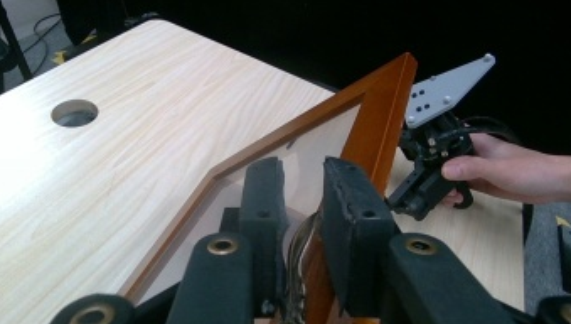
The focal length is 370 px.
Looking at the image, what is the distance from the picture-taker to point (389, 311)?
0.241 feet

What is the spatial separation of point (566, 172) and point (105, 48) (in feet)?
1.885

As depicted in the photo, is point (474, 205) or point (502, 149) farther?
point (474, 205)

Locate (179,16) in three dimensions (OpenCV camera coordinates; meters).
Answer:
(-0.318, -0.436, 1.080)

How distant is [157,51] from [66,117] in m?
0.172

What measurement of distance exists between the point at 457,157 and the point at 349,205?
1.001 feet

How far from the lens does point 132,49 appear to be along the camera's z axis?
1.715 ft

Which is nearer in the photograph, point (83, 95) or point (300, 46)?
point (83, 95)

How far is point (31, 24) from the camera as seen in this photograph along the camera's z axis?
4.946 ft

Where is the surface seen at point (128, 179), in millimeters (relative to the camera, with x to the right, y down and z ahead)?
(-162, 18, 369)

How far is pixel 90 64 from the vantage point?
0.478 metres

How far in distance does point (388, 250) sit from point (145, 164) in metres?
0.357

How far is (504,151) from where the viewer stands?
0.369 metres

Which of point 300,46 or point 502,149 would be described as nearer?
point 502,149

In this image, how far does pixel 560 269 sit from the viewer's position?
1.422 m

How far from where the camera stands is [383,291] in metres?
0.076

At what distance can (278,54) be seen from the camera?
96.1cm
